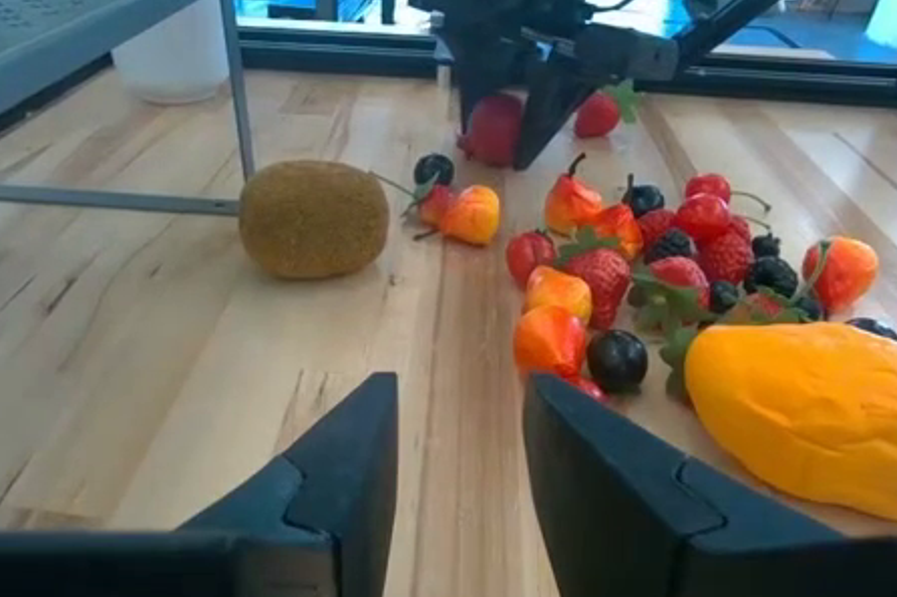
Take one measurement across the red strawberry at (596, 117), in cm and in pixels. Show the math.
Real size ~ 3.5 cm
Edge pixels: (578, 136), (614, 100)
Size in pixels = sqrt((614 - 578)**2 + (136 - 100)**2) = 51 px
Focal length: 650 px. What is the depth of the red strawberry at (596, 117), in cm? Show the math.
Distance = focal length * real size / size in pixels = 650 * 3.5 / 51 = 44.6 cm
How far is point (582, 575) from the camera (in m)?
0.081
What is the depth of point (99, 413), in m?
0.244
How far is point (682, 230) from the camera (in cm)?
33.3
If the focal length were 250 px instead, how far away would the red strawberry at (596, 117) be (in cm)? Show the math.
Distance = focal length * real size / size in pixels = 250 * 3.5 / 51 = 17.2 cm
